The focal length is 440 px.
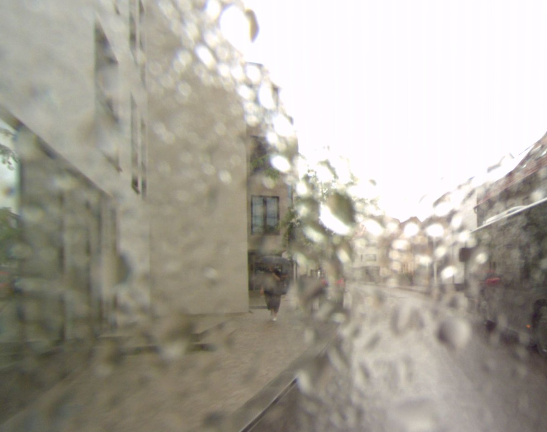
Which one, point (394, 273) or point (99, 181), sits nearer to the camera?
point (99, 181)

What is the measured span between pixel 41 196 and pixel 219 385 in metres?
10.6

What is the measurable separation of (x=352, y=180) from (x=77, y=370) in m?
12.3

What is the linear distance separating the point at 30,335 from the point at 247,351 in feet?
16.5

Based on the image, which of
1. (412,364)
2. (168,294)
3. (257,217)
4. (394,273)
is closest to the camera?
(412,364)

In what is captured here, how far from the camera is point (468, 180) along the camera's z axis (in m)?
34.5

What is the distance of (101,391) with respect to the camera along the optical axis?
700cm

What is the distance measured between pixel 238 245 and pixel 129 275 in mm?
4062

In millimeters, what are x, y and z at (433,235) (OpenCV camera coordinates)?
(15587, 1613, 41250)

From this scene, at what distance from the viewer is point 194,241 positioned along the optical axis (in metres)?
15.7

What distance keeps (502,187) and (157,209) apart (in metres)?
17.5

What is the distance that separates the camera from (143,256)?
13.7m

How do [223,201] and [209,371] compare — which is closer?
[209,371]

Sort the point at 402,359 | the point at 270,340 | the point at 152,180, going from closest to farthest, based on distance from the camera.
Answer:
the point at 402,359, the point at 270,340, the point at 152,180

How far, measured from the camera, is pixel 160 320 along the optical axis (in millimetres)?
14847

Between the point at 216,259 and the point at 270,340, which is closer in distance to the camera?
the point at 270,340

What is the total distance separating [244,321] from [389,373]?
729 centimetres

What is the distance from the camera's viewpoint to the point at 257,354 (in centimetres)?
918

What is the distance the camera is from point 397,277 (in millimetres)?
64952

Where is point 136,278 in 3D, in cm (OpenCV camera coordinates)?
(-340, 177, 1341)

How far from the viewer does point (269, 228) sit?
2812 centimetres

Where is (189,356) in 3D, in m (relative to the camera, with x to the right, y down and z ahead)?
(-1.45, 2.63, 8.81)

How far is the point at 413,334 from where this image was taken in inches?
432
